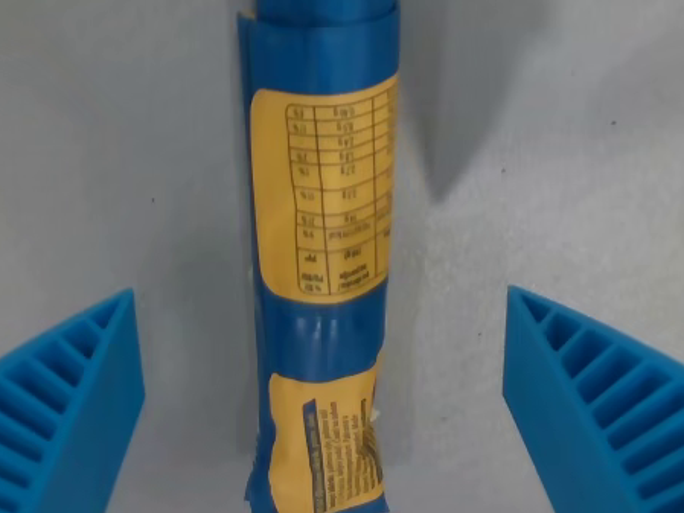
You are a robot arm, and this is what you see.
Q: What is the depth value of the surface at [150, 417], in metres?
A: around 0.259 metres
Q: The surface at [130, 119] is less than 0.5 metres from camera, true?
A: yes
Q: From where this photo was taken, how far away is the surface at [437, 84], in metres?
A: around 0.219 metres
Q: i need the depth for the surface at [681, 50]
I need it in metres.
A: around 0.217 metres
